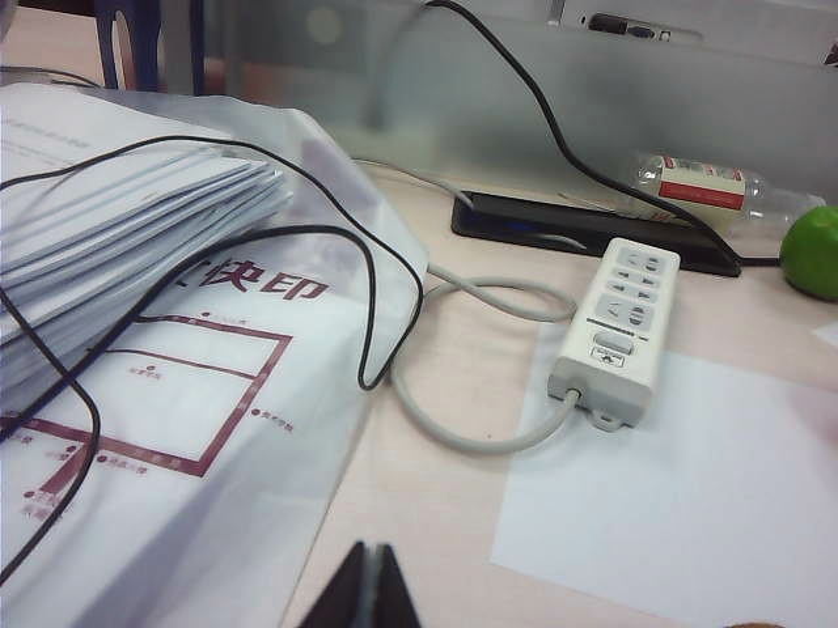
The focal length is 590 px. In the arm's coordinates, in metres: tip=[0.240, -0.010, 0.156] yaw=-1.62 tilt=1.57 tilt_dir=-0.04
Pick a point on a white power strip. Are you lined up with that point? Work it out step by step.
White power strip: at (616, 323)
Where the gripper would land if lowered vertically: below the image
Error right in the image ≈ 0.130 m
Error up in the image ≈ 0.259 m
Image right, in the arm's axes = (cos(yaw), sin(yaw)) = (cos(-1.62), sin(-1.62)) = (-0.049, -0.999)
Image up, in the arm's axes = (-sin(yaw), cos(yaw)) = (0.999, -0.049)
Move = error right * image right + error up * image up = 0.130 * (-0.049, -0.999) + 0.259 * (0.999, -0.049) = (0.252, -0.143) m
New position = tip + move = (0.240, -0.010) + (0.252, -0.143) = (0.492, -0.153) m
Length of the move = sqrt(0.252^2 + (-0.143)^2) = 0.290 m
Lined up (within 0.02 m)? 0.290 >= 0.02, so no
